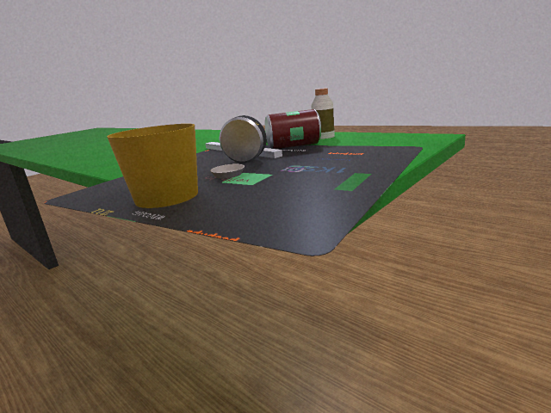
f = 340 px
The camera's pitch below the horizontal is 20°.
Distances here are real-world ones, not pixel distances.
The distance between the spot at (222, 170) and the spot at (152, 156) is 18.3cm.
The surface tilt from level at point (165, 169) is 82°.
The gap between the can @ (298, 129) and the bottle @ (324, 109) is 3.0cm.
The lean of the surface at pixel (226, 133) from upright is 1°.
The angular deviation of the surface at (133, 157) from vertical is 7°.
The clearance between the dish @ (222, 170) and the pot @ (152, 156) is 4.6cm.
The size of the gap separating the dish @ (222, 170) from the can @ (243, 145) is 5.2cm.
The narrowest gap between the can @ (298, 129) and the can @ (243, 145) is 5.5cm.
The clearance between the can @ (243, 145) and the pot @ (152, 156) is 13.6cm.
